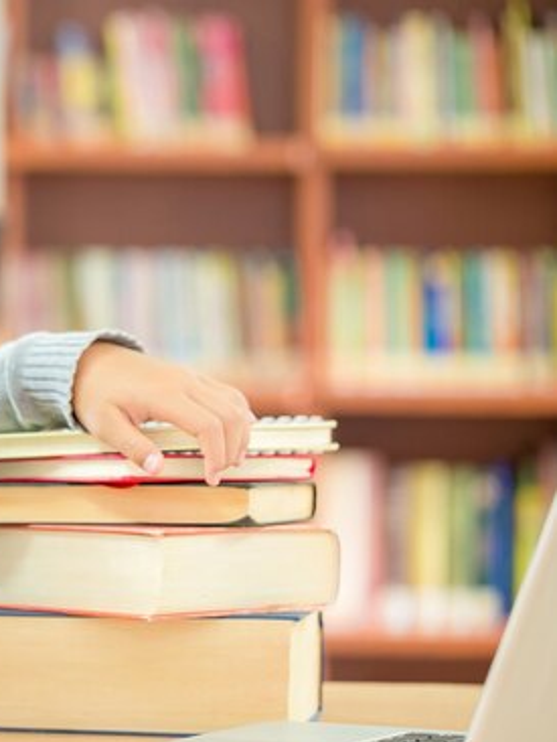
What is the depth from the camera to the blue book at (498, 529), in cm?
430.6
